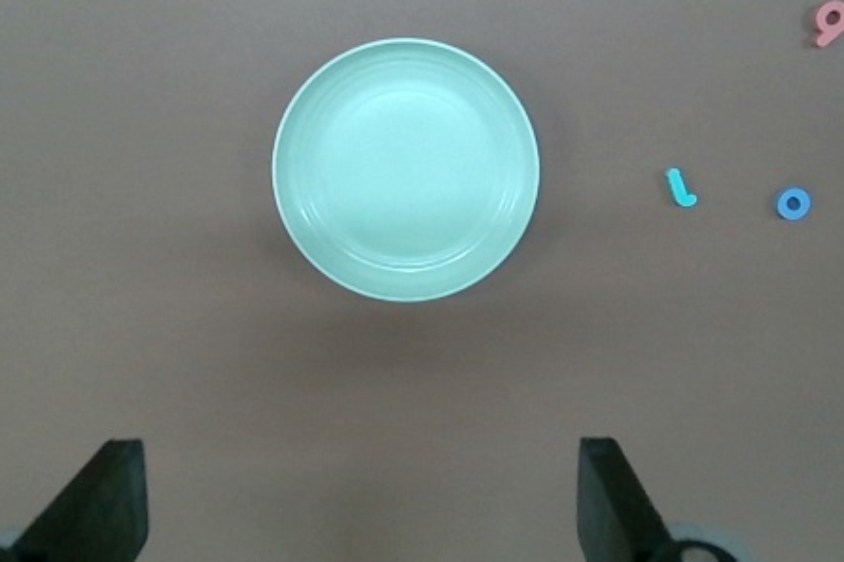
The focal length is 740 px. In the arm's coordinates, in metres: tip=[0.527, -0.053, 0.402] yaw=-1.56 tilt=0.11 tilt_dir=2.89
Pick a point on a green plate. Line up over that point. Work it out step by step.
Green plate: at (407, 154)
Where the gripper would land: (412, 155)
Error right in the picture ≈ -0.003 m
Error up in the picture ≈ 0.001 m
Picture right, in the arm's axes = (cos(yaw), sin(yaw)) = (cos(-1.56), sin(-1.56)) = (0.011, -1.000)
Picture up, in the arm's axes = (-sin(yaw), cos(yaw)) = (1.000, 0.011)
Move = error right * picture right + error up * picture up = -0.003 * (0.011, -1.000) + 0.001 * (1.000, 0.011) = (0.001, 0.003) m
New position = tip + move = (0.527, -0.053) + (0.001, 0.003) = (0.528, -0.050) m
Distance to move = sqrt(0.001^2 + 0.003^2) = 0.003 m
Lined up already (within 0.02 m)? 0.003 < 0.02, so yes
